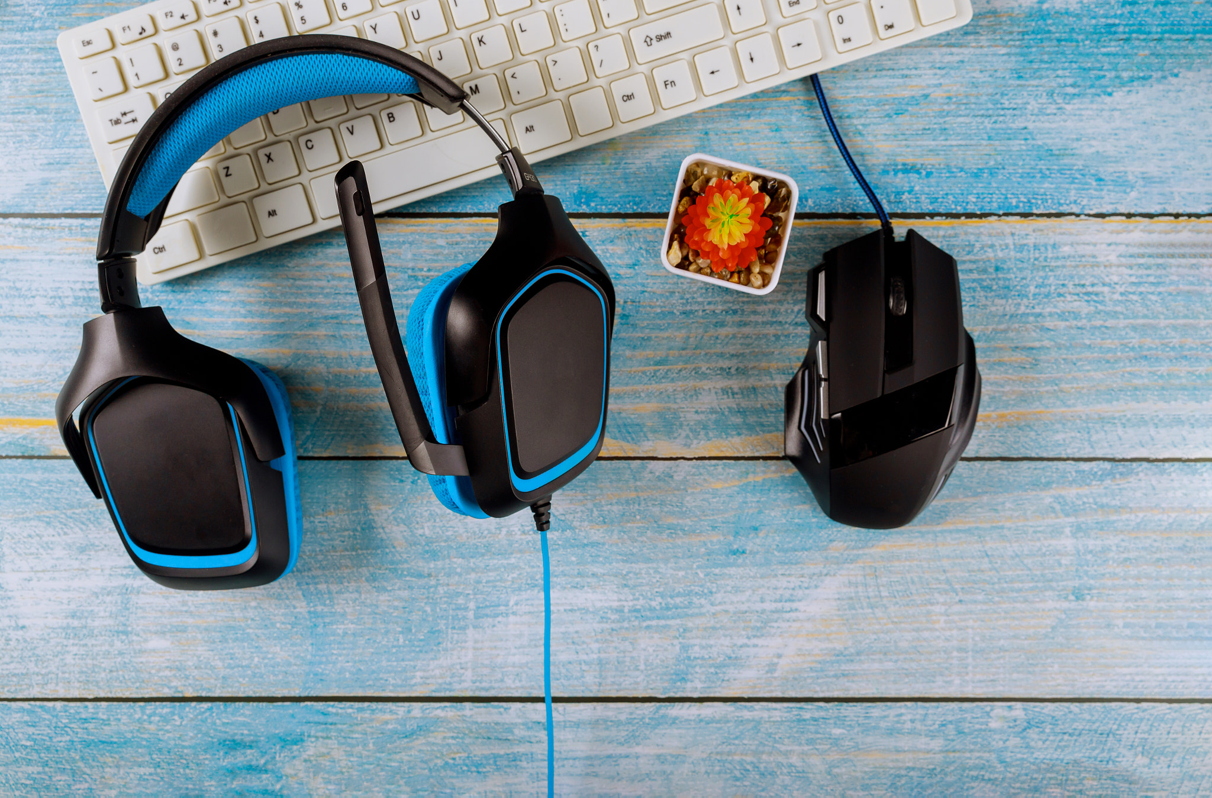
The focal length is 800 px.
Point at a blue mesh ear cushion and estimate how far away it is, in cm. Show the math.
Location: (434, 381)
Edges: (426, 285), (453, 510)
Apparent span = √((453 - 426)² + (510 - 285)²) = 227 px
True span ≈ 9.2 cm
Depth = focal length · true span / apparent span = 800 · 9.2 / 227 = 32.4 cm
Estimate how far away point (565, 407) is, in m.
0.320
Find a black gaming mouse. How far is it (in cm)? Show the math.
Location: (882, 380)
Edges: (870, 528), (890, 235)
Apparent span = √((890 - 870)² + (528 - 235)²) = 294 px
True span ≈ 13.1 cm
Depth = focal length · true span / apparent span = 800 · 13.1 / 294 = 35.6 cm
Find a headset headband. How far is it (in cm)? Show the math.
Location: (250, 100)
Edges: (119, 166), (424, 64)
Apparent span = √((424 - 119)² + (166 - 64)²) = 322 px
True span ≈ 12.8 cm
Depth = focal length · true span / apparent span = 800 · 12.8 / 322 = 31.8 cm
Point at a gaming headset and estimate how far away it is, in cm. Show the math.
Location: (234, 413)
Edges: (55, 408), (608, 277)
Apparent span = √((608 - 55)² + (408 - 277)²) = 568 px
True span ≈ 23.0 cm
Depth = focal length · true span / apparent span = 800 · 23.0 / 568 = 32.4 cm
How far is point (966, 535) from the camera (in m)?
0.413
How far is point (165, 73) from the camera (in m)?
0.360
